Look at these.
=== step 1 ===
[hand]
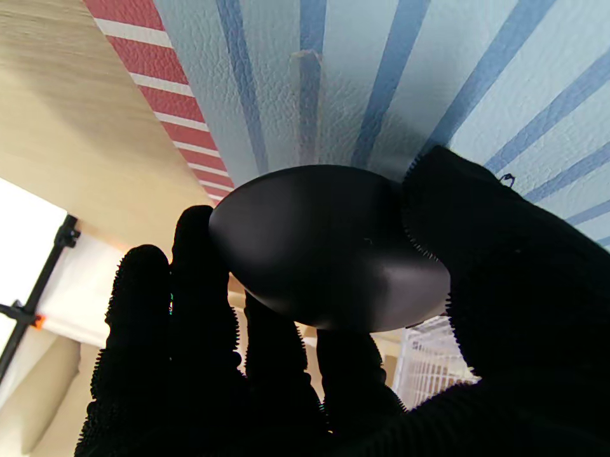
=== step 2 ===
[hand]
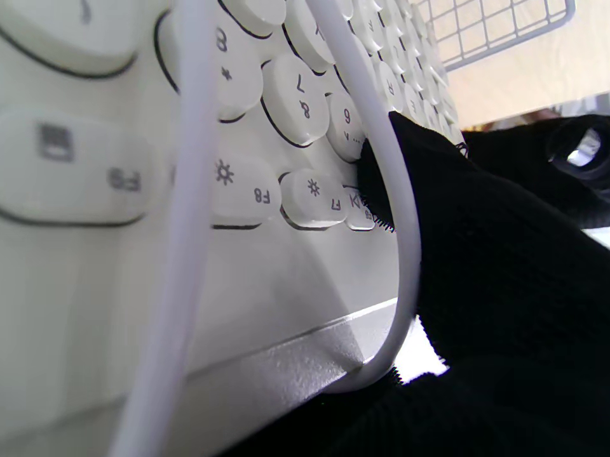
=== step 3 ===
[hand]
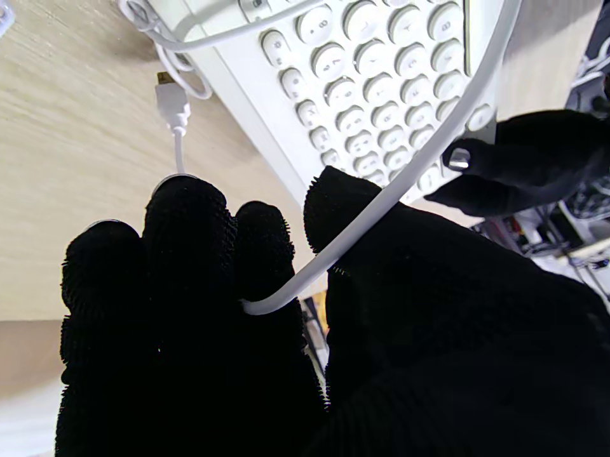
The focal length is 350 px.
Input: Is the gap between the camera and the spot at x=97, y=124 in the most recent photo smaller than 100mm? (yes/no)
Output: no
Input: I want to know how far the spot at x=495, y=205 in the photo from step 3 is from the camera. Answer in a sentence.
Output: The camera depth at the spot at x=495, y=205 in the photo from step 3 is 278mm.
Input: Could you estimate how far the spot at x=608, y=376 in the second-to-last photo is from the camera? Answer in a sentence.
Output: From where the picture was taken, the spot at x=608, y=376 in the second-to-last photo is about 51mm away.
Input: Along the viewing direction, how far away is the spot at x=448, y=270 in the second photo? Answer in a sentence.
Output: The range from the camera to the spot at x=448, y=270 in the second photo is 68mm.
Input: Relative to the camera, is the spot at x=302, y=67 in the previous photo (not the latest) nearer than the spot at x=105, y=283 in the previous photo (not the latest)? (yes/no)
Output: no
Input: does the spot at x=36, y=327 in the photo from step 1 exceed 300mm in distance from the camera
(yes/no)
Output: yes
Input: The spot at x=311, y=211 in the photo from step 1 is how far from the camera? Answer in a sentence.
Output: The z-distance from the camera to the spot at x=311, y=211 in the photo from step 1 is 97mm.
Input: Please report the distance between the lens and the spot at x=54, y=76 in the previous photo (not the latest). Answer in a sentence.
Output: The camera sees the spot at x=54, y=76 in the previous photo (not the latest) at a depth of 49mm.
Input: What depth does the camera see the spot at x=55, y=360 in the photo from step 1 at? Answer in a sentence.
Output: The distance from the camera to the spot at x=55, y=360 in the photo from step 1 is 596mm.
